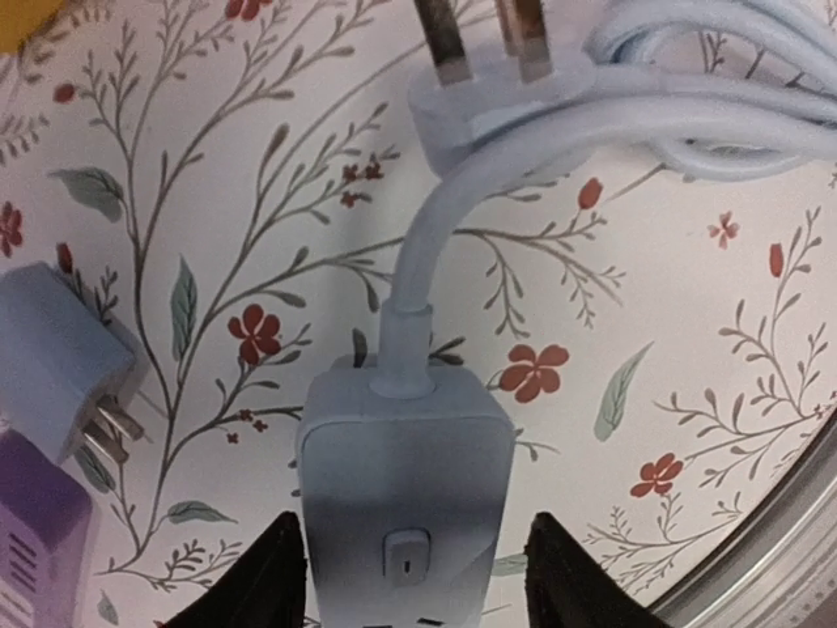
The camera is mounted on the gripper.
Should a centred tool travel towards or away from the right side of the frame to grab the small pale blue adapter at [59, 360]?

away from

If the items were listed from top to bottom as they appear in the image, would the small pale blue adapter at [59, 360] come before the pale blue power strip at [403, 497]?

yes

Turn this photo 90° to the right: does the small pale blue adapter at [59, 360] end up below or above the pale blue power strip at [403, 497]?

above

